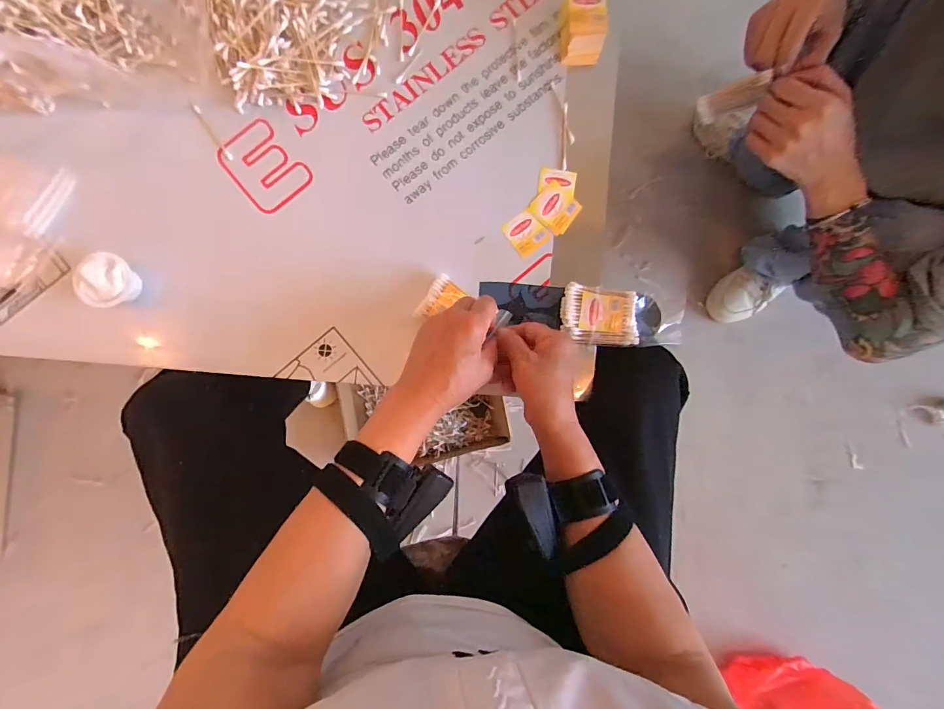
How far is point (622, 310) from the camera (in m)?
0.429
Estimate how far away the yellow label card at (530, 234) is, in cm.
45.2
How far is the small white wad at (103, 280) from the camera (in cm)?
41.3
